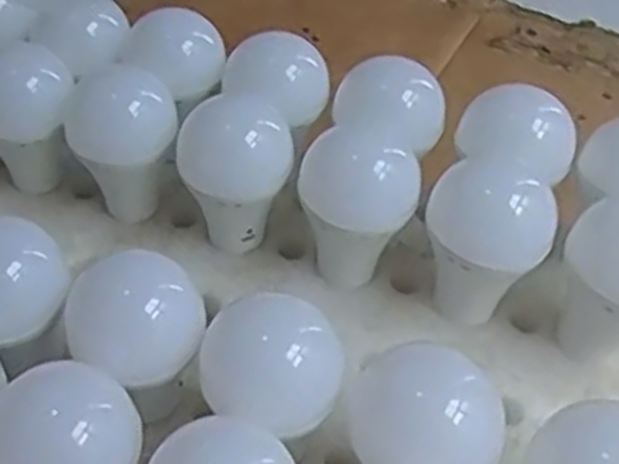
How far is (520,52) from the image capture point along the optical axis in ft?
2.668

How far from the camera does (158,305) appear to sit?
421 mm

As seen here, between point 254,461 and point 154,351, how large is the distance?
7.7 centimetres

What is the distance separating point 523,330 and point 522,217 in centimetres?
8.7

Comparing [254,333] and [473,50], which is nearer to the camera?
[254,333]

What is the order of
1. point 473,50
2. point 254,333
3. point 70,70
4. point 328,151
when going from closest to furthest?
point 254,333
point 328,151
point 70,70
point 473,50

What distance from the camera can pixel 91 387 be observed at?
0.388m

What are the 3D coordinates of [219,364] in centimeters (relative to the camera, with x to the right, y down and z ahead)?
(-4.0, 5.8, 40.4)

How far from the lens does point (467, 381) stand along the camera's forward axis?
1.343 feet

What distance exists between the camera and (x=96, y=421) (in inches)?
15.09

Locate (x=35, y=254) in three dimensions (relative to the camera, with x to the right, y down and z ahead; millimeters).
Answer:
(-138, 11, 446)

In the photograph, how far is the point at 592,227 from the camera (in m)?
0.483

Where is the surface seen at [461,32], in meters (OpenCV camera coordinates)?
(0.140, -0.184, 0.837)

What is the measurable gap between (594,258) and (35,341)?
0.927ft

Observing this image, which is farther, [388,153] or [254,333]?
[388,153]

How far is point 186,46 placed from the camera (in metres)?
0.561

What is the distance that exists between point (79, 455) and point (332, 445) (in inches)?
5.66

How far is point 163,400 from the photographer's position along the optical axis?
449 mm

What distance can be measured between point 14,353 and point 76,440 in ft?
0.250

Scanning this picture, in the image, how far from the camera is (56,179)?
585 mm

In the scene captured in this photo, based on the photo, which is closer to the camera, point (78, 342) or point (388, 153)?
point (78, 342)

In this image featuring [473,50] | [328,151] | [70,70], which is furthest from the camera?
[473,50]

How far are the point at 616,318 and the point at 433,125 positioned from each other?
15.0 centimetres
